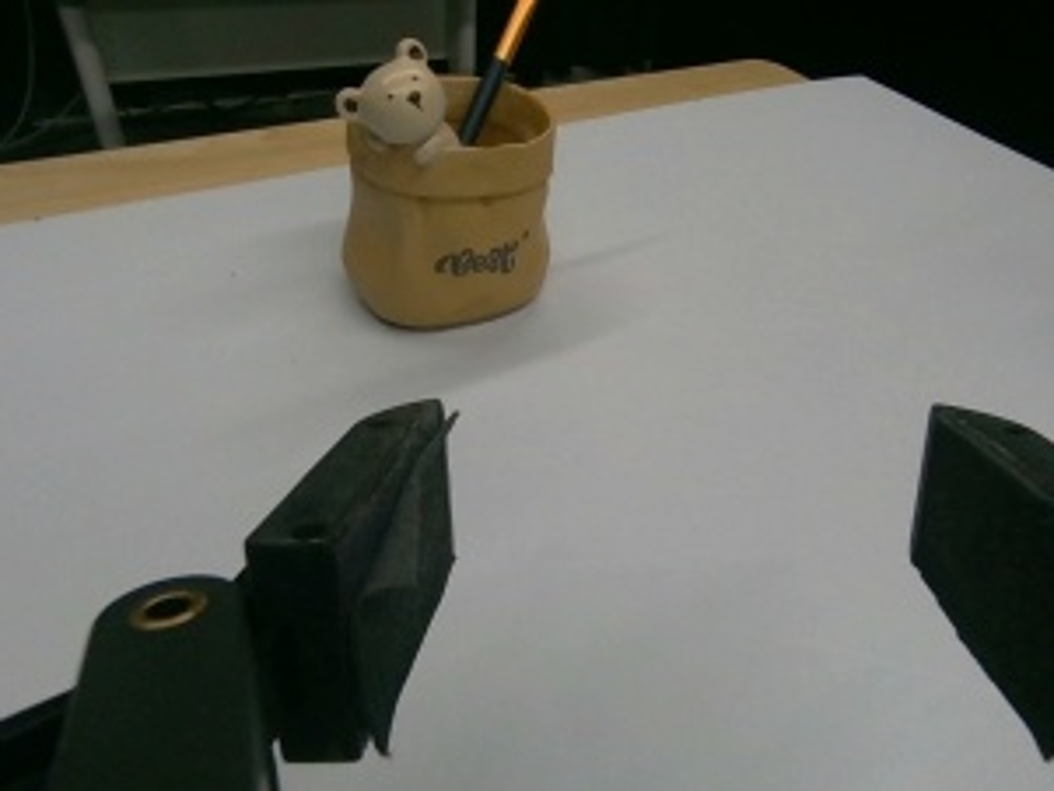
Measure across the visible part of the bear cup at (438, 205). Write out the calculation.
Physical size ≈ 7.3 cm
Edges: (352, 203), (545, 209)
Size in the image = √((545 - 352)² + (209 - 203)²) = 193 px
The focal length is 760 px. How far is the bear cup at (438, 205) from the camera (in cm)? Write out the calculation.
Distance = focal length × physical size / size in the image = 760 × 7.3 / 193 = 28.7 cm
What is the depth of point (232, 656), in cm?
6.1
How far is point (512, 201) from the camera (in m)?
0.289
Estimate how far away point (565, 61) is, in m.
2.294
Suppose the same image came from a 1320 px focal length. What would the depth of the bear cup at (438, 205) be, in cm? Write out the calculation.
Distance = focal length × physical size / size in the image = 1320 × 7.3 / 193 = 49.9 cm
